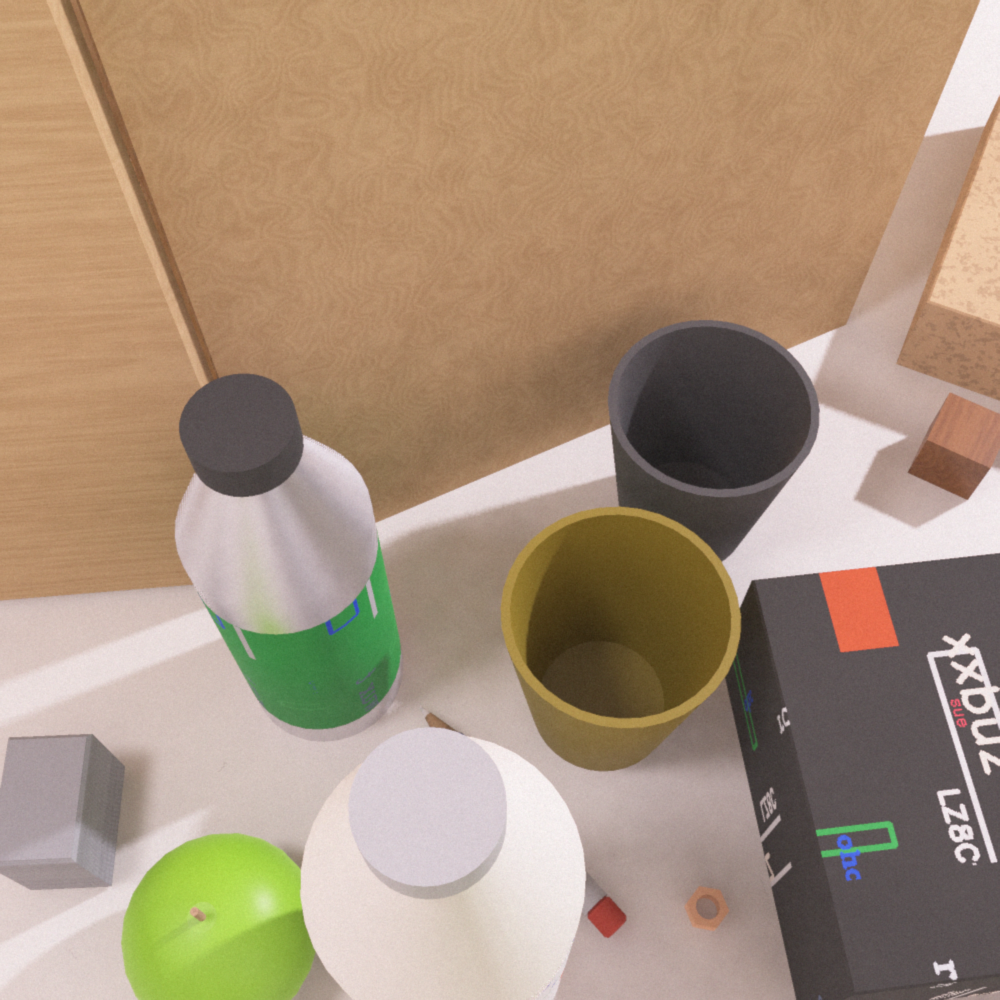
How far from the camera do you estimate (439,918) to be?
240 millimetres

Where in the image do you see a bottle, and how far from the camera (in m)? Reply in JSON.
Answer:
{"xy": [287, 561], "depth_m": 0.327}

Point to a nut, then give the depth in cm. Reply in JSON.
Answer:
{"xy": [715, 899], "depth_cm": 41.2}

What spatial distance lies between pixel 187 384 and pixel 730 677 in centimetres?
22.7

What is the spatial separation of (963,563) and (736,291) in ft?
0.456

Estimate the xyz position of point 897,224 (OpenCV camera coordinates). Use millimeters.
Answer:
(191, -132, 567)

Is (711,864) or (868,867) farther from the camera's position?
(711,864)

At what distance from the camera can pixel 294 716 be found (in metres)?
0.421

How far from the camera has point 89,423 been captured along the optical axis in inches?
14.46

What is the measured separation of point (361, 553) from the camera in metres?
0.345

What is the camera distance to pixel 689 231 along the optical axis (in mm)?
419

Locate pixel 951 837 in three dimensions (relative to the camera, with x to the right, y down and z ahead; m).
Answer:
(0.137, 0.102, 0.359)

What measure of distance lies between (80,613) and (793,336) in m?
0.324

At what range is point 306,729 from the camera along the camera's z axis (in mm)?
433

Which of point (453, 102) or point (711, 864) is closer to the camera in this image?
point (453, 102)

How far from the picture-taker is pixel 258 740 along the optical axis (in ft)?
1.462

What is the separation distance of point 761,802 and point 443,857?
230 mm

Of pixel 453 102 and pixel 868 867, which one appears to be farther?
pixel 868 867

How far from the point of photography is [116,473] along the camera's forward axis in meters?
0.394
